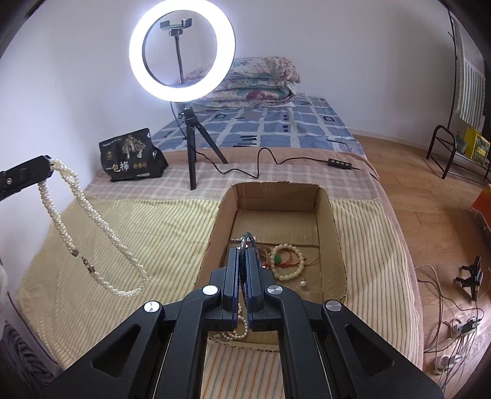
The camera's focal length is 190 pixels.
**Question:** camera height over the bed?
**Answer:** 26.4 cm.

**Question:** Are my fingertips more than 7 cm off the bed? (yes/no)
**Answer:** Yes.

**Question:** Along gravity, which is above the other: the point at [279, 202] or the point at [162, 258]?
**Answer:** The point at [279, 202].

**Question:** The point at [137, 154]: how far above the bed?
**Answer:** 7.8 cm.

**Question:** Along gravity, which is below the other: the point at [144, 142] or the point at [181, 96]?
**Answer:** The point at [144, 142].

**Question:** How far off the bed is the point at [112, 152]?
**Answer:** 10.1 cm.

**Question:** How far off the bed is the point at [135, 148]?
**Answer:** 9.6 cm.

